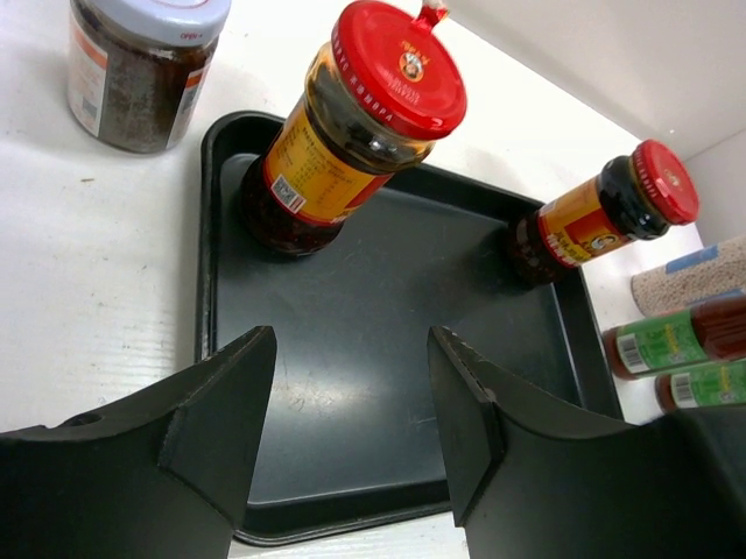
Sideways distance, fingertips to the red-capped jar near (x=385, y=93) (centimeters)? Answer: Roughly 1.3 centimeters right.
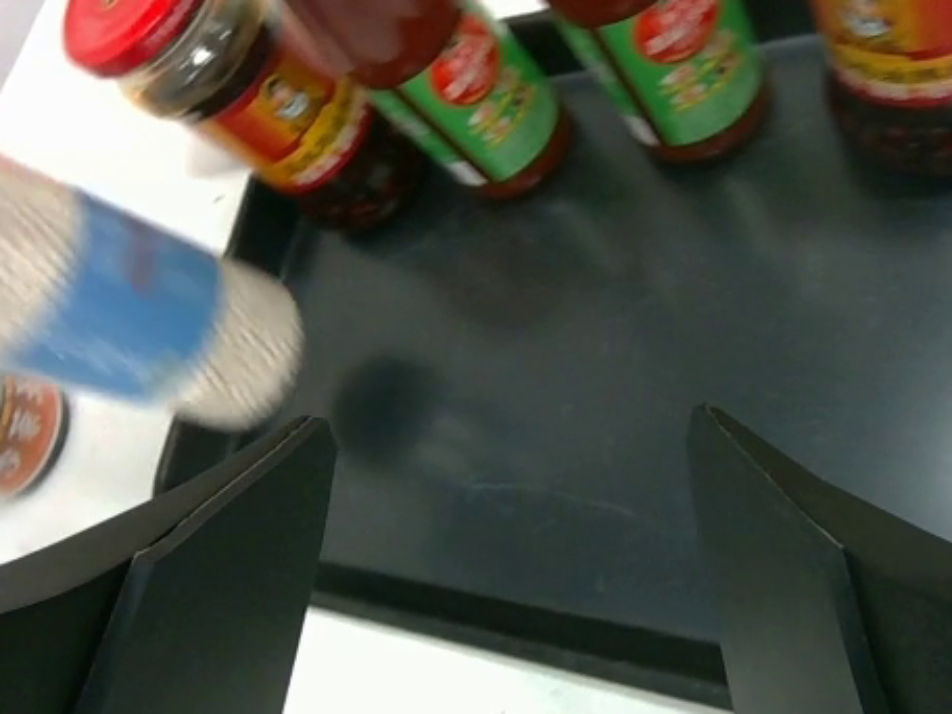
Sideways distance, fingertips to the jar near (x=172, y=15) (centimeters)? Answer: Roughly 10.8 centimeters left.
